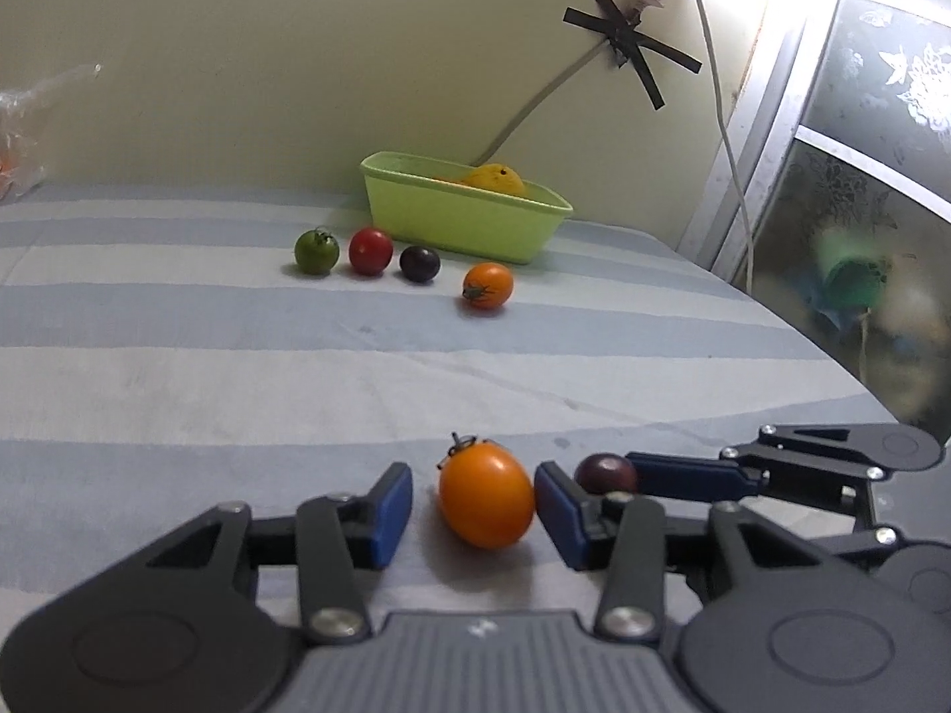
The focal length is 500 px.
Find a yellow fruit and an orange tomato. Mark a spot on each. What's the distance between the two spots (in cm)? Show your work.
Yellow fruit: at (494, 176), depth ≈ 44.5 cm
Orange tomato: at (486, 495), depth ≈ 14.4 cm
Gap across the image ≈ 21.3 cm
Depth gap = 44.5 − 14.4 = 30.1 cm
Straight-line distance = √(gap across the image² + depth gap²) = √(21.3² + 30.1²) = 36.9 cm
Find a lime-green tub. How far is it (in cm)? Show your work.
Location: (464, 230)
Edge pixels: (365, 184), (559, 226)
Span in the image = √((559 − 365)² + (226 − 184)²) = 198 px
Physical span ≈ 15.4 cm
Distance from the camera = focal length × physical span / span in the image = 500 × 15.4 / 198 = 38.9 cm
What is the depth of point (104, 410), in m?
0.150
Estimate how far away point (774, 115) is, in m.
0.596
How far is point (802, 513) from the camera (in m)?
0.211
